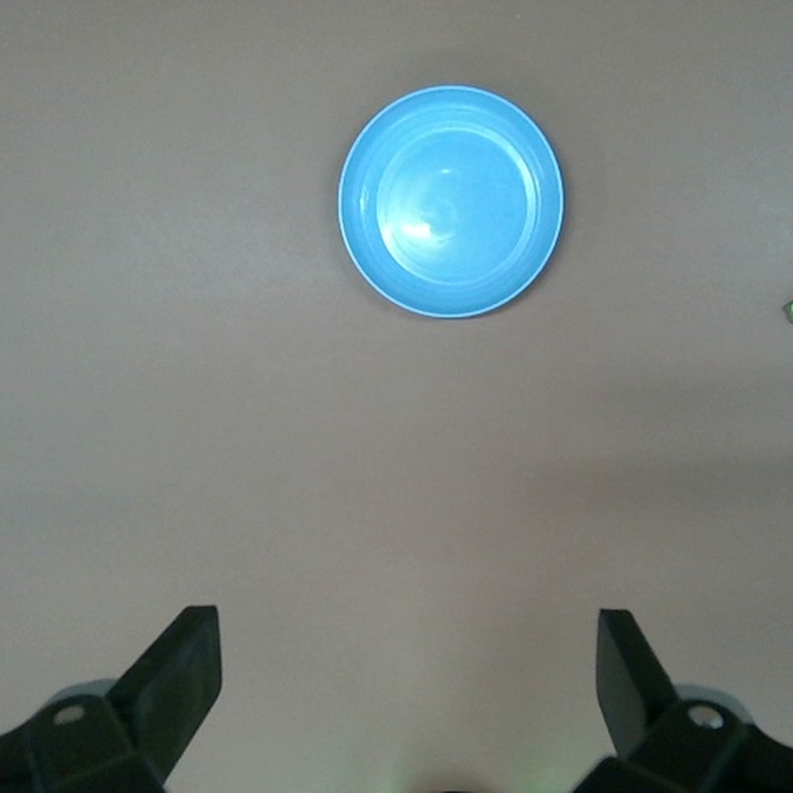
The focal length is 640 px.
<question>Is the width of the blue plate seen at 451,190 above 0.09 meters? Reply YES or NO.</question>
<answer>YES.</answer>
